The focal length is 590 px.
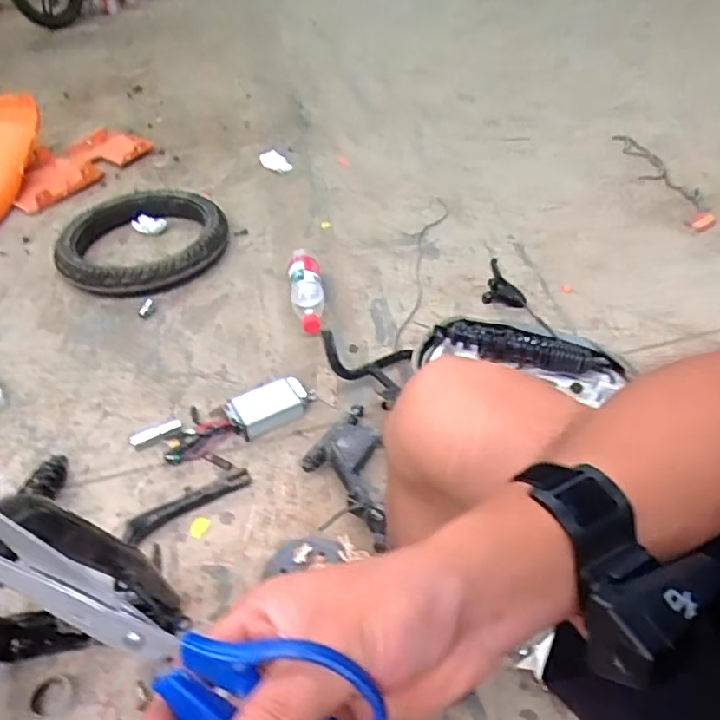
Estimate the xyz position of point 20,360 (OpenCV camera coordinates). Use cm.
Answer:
(-61.6, 0.1, 106.5)

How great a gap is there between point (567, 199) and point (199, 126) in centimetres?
98.2

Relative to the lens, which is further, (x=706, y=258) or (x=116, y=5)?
(x=116, y=5)

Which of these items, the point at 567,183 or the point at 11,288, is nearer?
the point at 11,288

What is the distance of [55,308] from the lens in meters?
1.150

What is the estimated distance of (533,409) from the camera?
1.181 feet

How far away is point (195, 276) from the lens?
47.15 inches

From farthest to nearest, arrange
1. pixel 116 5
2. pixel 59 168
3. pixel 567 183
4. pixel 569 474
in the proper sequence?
pixel 116 5
pixel 59 168
pixel 567 183
pixel 569 474

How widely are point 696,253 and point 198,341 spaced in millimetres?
1000

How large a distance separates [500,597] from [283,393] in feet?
2.464

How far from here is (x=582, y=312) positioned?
1.104 m

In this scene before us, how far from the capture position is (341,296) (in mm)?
1151

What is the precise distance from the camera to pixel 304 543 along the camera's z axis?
75.1 centimetres

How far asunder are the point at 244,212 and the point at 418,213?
38.7 centimetres

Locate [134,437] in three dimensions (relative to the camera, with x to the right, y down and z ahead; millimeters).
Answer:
(-356, 122, 926)

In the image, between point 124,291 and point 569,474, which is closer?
point 569,474

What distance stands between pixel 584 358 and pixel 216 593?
66.4 cm

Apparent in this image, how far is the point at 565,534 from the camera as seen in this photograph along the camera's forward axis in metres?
0.260

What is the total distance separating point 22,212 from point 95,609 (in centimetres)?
141.9

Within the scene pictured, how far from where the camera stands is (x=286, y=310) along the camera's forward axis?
3.704ft

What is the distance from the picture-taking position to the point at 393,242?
4.100ft

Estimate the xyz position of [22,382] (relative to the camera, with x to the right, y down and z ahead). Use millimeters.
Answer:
(-591, 39, 1026)

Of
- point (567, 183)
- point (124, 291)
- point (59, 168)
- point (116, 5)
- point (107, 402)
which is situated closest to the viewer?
point (107, 402)
